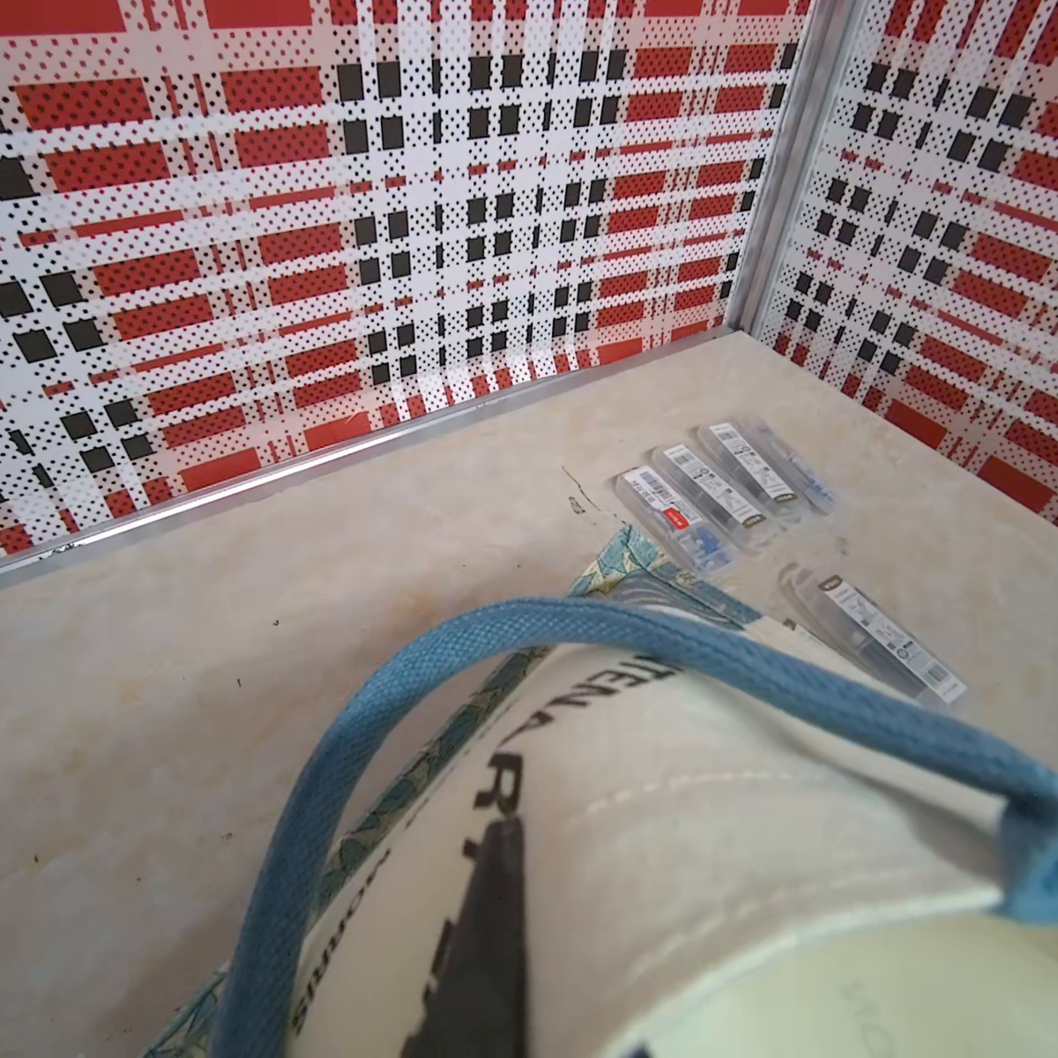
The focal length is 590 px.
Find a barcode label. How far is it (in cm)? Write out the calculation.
Position in the image: (715, 487)
Edge pixels: (673, 447), (756, 524)
Size in pixels = √((756 − 673)² + (524 − 447)²) = 113 px
True size ≈ 10.8 cm
Depth = focal length × true size ÷ size in pixels = 590 × 10.8 ÷ 113 = 56.4 cm
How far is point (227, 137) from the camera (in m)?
0.424
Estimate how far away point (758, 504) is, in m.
0.545
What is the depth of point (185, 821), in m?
0.349
